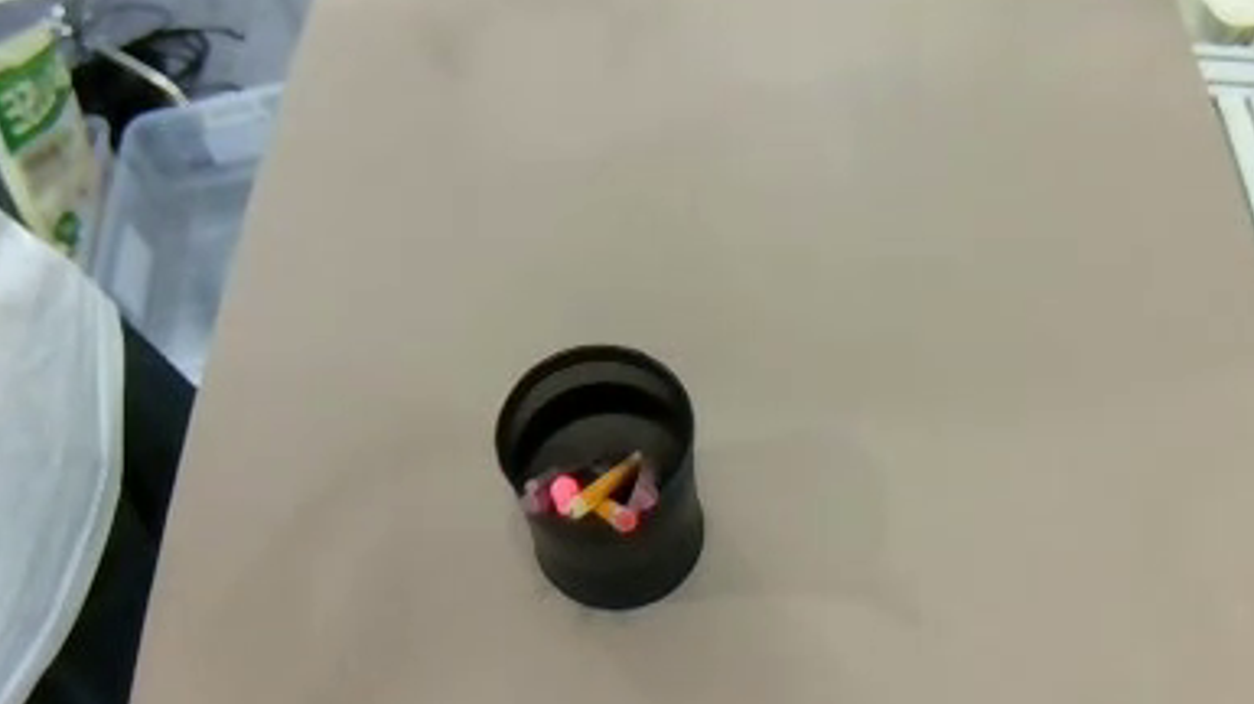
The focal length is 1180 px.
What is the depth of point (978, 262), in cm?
62.6
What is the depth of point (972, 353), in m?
0.600
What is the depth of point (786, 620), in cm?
54.2
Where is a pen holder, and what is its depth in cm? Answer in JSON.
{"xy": [591, 405], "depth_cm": 51.7}
